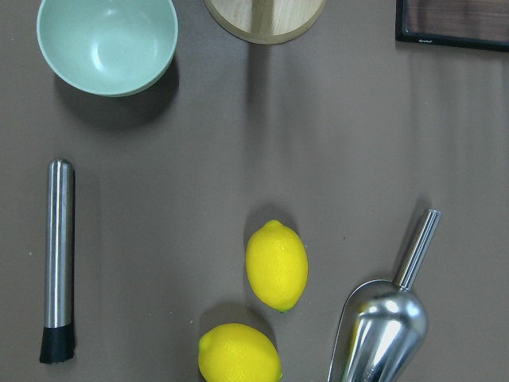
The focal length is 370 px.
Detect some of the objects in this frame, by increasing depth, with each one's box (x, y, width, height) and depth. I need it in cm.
yellow lemon: [198, 323, 84, 59]; 35.4 cm
yellow lemon: [246, 220, 62, 92]; 35.8 cm
metal muddler: [40, 159, 35, 205]; 37.0 cm
metal ice scoop: [328, 209, 113, 173]; 40.0 cm
light green bowl: [37, 0, 141, 96]; 40.6 cm
round wooden stand: [204, 0, 121, 45]; 42.1 cm
brown black tray: [395, 0, 114, 52]; 44.6 cm

